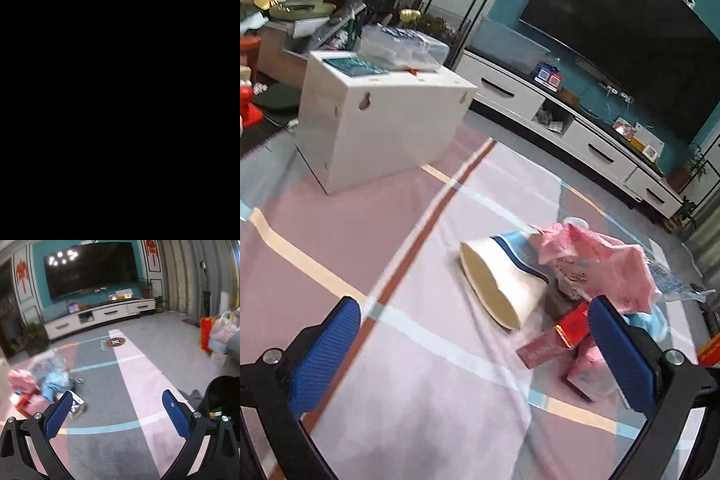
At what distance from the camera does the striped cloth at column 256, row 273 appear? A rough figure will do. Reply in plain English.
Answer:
About 0.17 m.
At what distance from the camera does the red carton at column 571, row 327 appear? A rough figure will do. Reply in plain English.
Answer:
About 0.21 m.
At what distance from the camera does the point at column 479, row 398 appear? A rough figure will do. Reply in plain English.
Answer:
About 0.20 m.
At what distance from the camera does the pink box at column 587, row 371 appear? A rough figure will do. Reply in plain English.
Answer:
About 0.21 m.
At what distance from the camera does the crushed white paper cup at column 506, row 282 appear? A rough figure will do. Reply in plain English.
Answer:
About 0.24 m.
